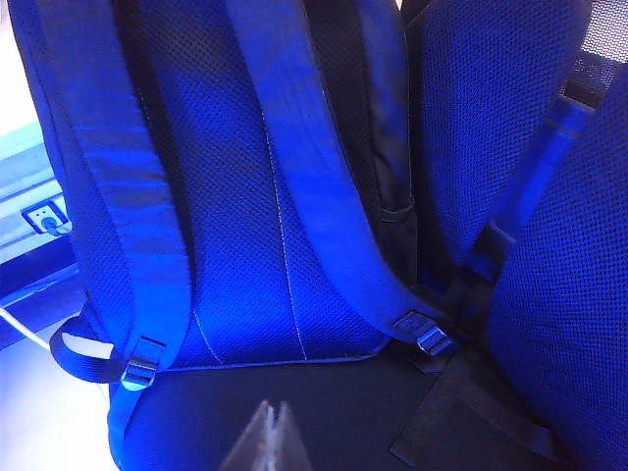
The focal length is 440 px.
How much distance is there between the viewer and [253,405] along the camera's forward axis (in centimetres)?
47.0

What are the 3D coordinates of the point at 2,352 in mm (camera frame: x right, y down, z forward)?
(-829, 310, 1167)

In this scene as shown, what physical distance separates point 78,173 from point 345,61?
9.62 inches

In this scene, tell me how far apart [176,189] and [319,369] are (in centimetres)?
24.9

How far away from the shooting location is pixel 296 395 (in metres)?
0.47

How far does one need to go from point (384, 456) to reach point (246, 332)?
180mm

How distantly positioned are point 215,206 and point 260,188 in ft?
0.15

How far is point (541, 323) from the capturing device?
0.38 meters

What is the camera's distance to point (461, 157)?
0.39 m

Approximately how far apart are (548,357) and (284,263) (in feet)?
0.80

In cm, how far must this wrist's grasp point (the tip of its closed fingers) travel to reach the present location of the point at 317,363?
41.6

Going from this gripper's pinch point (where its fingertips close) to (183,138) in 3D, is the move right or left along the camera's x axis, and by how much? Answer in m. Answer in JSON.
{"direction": "left", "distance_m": 0.104}

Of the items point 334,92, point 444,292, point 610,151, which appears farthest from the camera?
point 444,292

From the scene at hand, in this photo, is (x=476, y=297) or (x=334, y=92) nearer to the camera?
(x=334, y=92)

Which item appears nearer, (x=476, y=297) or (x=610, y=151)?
(x=610, y=151)

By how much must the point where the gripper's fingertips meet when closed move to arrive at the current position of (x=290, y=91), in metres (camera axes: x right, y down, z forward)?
(-0.012, -0.141, 0.230)

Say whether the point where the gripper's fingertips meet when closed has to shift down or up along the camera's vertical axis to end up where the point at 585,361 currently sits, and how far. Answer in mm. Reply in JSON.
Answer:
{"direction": "down", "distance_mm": 61}

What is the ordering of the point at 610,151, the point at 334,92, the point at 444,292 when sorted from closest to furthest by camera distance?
1. the point at 610,151
2. the point at 334,92
3. the point at 444,292

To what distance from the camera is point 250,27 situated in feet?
1.03

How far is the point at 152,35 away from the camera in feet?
1.11

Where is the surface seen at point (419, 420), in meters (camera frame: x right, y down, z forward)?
(0.099, 0.185, 0.444)

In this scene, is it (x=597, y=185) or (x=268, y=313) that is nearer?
(x=597, y=185)

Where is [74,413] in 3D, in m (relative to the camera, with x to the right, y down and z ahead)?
(-0.558, 0.408, 1.017)

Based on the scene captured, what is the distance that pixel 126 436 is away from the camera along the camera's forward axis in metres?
0.47

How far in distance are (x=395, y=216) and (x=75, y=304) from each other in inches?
45.44

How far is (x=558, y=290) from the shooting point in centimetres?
34.6

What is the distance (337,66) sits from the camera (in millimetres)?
365
